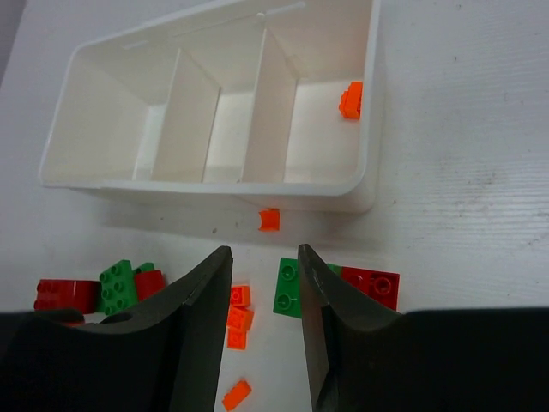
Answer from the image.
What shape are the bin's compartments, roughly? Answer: Roughly rectangular
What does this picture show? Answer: A dark gripper over red, green and orange toy bricks, next to a white bin with compartments.
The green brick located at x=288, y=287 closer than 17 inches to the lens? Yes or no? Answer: yes
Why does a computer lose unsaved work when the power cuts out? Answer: Unsaved work is usually held in RAM, which loses its contents without power.
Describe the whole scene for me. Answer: A white divided bin sits on a pale surface, with an orange toy brick inside its right-hand compartment. Red, green and orange toy bricks are scattered in front of it. Two dark gripper fingers reach in from the bottom of the view.
